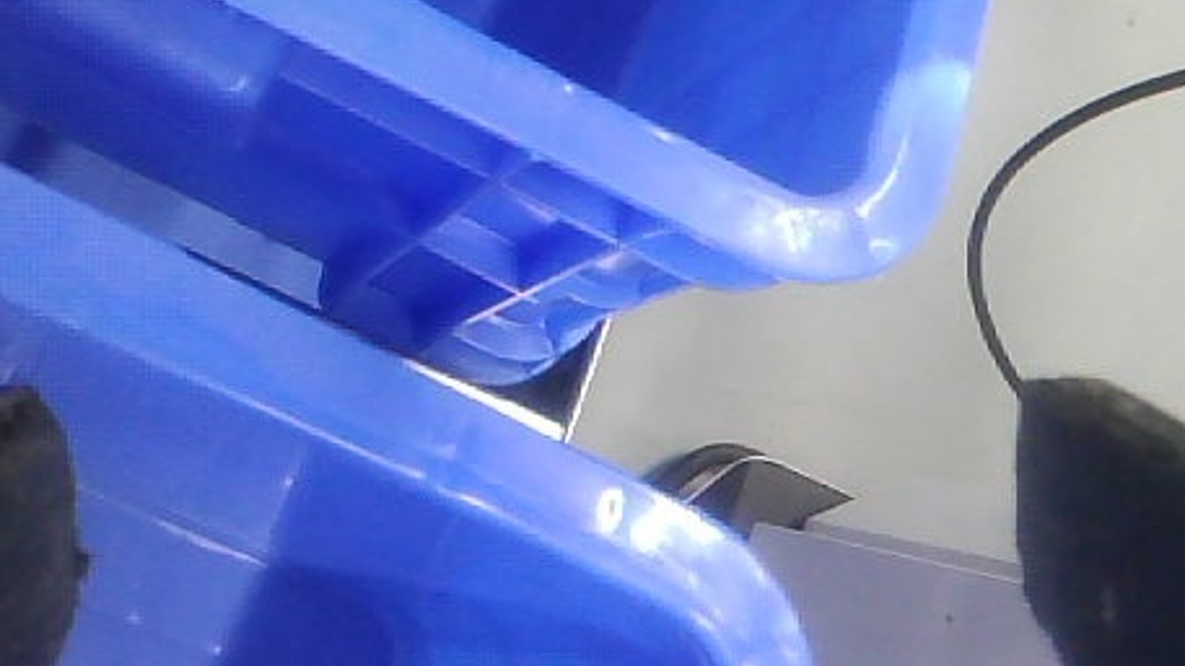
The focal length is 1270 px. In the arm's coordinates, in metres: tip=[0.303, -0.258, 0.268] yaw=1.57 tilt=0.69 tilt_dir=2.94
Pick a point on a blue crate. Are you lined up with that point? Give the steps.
Blue crate: at (525, 16)
Where the gripper would land if it went straight down: (413, 571)
Error right in the picture: about 0.039 m
Error up in the picture: about 0.167 m
Picture right, in the arm's axes = (cos(yaw), sin(yaw)) = (cos(1.57), sin(1.57)) = (0.001, 1.000)
Picture up, in the arm's axes = (-sin(yaw), cos(yaw)) = (-1.000, 0.001)
Move = error right * picture right + error up * picture up = 0.039 * (0.001, 1.000) + 0.167 * (-1.000, 0.001) = (-0.167, 0.039) m
Goal = tip + move = (0.303, -0.258) + (-0.167, 0.039) = (0.136, -0.219) m
Distance to move = sqrt((-0.167)^2 + 0.039^2) = 0.171 m
Lined up (within 0.02 m)? 0.171 >= 0.02, so no
